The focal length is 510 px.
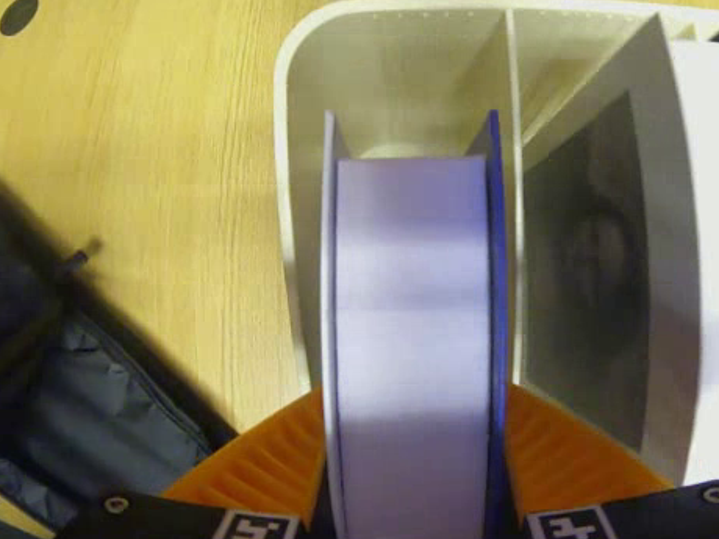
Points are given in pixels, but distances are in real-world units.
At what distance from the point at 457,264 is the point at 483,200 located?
0.019m

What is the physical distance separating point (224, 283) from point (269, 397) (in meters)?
0.099

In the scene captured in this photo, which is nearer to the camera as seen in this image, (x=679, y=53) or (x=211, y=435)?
(x=679, y=53)

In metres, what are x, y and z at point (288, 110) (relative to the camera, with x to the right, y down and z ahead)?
(-0.027, -0.066, 0.174)

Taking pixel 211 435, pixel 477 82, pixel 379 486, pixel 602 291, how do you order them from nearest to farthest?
1. pixel 379 486
2. pixel 602 291
3. pixel 477 82
4. pixel 211 435

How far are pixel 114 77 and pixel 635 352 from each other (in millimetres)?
435

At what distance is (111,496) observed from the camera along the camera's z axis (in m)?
0.080

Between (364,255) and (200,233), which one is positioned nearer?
(364,255)

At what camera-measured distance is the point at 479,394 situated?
0.365 feet

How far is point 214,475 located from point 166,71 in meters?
0.372

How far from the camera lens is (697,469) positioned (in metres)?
0.100

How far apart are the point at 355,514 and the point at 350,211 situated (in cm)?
8.3

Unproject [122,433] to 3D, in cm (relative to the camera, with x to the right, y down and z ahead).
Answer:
(-18.6, 15.4, 34.5)

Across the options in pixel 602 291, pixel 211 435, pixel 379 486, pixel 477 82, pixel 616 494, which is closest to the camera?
pixel 616 494

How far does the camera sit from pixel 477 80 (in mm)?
213

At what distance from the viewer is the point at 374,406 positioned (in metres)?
0.113

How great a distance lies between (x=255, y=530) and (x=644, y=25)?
17.0 cm

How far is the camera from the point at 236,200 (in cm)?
35.3

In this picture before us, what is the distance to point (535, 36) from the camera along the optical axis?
0.559 feet

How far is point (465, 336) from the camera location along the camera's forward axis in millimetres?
114

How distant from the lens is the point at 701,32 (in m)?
0.145

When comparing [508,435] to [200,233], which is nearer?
[508,435]

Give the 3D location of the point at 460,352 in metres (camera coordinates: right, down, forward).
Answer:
(0.023, 0.022, 0.113)
